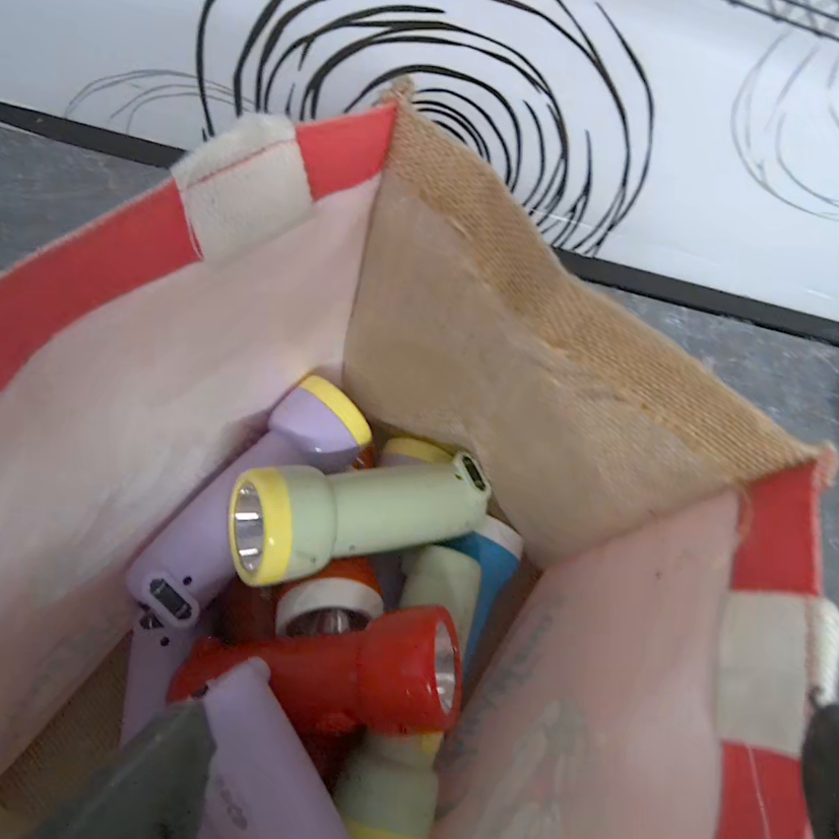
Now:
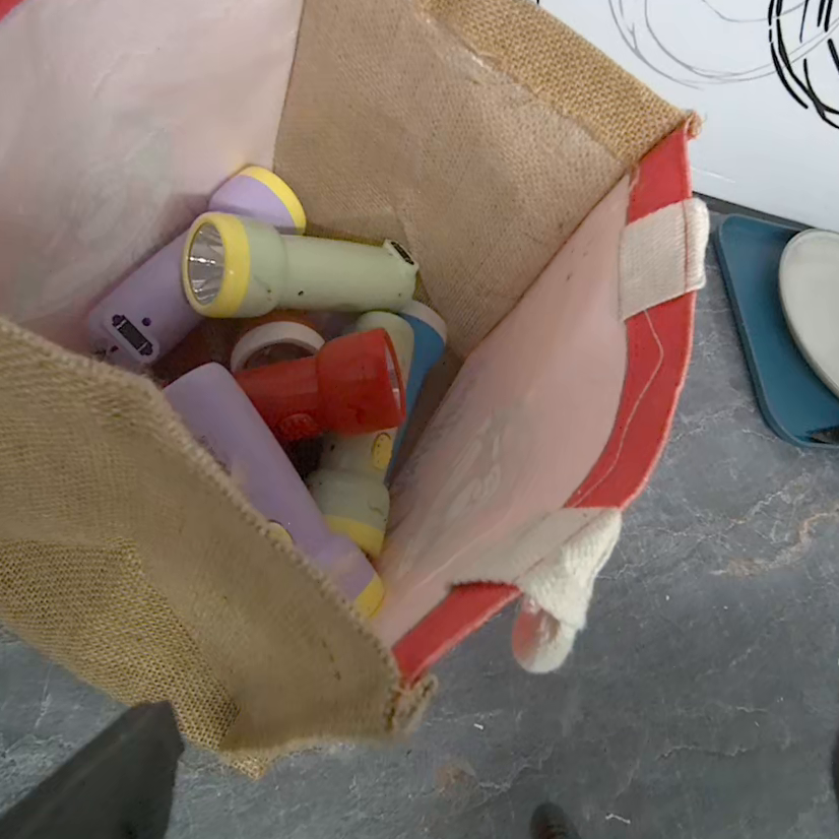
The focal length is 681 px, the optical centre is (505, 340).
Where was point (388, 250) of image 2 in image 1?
[457, 470]
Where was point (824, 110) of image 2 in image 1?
out of view
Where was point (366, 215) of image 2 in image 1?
[436, 427]
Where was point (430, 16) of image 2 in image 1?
[498, 293]
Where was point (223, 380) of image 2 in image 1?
[258, 692]
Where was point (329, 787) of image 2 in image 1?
out of view
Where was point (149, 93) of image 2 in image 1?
[185, 378]
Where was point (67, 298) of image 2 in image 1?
[105, 560]
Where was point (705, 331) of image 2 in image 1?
[833, 511]
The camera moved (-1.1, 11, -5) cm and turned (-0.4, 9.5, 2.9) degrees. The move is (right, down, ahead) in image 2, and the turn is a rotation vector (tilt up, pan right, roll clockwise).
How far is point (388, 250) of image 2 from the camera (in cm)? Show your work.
Same point in image 1: (457, 470)
Lens distortion: small, but non-square pixels can throw off triangulation
Depth by eye ~ 38.7 cm
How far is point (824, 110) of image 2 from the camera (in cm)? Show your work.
Same point in image 1: out of view, so can't triangulate
Depth by eye ~ 63.0 cm
